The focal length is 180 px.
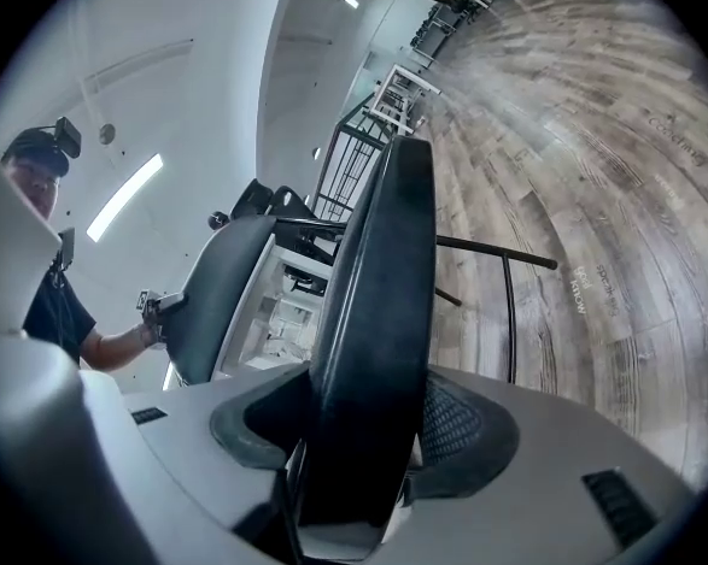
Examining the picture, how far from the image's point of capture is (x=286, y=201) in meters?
1.124

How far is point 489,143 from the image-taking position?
0.654 meters

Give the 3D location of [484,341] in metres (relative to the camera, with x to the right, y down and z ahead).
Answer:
(0.405, 0.190, 0.486)

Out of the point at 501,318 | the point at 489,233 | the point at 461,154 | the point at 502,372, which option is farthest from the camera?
the point at 461,154

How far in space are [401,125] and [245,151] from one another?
8.343ft

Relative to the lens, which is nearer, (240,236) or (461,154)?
(240,236)

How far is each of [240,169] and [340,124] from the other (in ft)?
6.715

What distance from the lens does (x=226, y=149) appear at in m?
2.354

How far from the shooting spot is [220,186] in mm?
3092

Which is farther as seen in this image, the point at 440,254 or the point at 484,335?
the point at 440,254

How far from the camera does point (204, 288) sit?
0.389 meters

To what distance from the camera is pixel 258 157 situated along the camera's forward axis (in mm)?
2519

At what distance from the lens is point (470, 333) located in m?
0.546

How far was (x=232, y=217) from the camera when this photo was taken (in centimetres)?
87.9

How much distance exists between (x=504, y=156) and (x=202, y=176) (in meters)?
4.785

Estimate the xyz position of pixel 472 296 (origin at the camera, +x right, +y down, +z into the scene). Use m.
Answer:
(0.427, 0.056, 0.591)

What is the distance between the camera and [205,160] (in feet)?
8.287

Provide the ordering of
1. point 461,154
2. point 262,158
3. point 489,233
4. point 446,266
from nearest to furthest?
point 489,233 → point 446,266 → point 461,154 → point 262,158

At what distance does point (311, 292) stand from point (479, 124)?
170.1 centimetres

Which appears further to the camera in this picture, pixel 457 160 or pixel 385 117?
pixel 385 117

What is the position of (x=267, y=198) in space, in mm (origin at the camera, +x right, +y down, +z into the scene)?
(-528, -504, 981)

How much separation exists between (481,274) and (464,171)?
0.648 meters

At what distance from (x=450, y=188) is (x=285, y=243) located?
106.7cm
